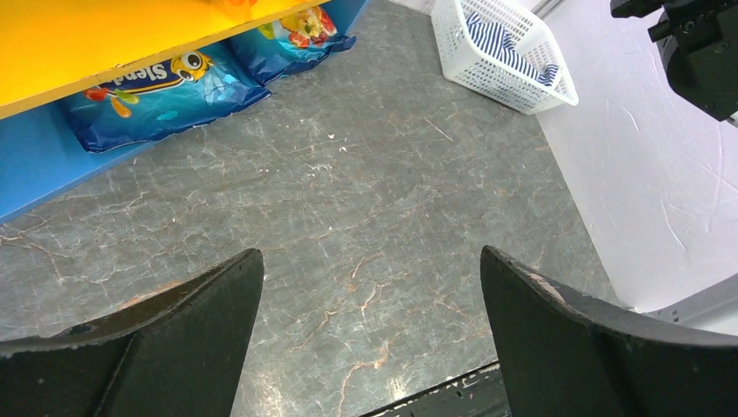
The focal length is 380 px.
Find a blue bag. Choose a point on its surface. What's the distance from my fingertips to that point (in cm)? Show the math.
Where the fingertips would meet: pixel (370, 256), depth: about 14.9 cm
Blue bag: pixel (172, 95), depth: about 37.9 cm
Ahead = object depth - fingertip depth = 37.9 - 14.9 = 23.0 cm
Right of the fingertips: about -20.4 cm
Down from the fingertips: about -13.4 cm
Straight-line distance = sqrt(ahead^2 + right^2 + down^2) = sqrt(23.0^2 + (-20.4)^2 + (-13.4)^2) = 33.5 cm
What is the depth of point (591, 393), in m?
0.073
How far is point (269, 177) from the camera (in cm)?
45.0
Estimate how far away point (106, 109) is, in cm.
33.2
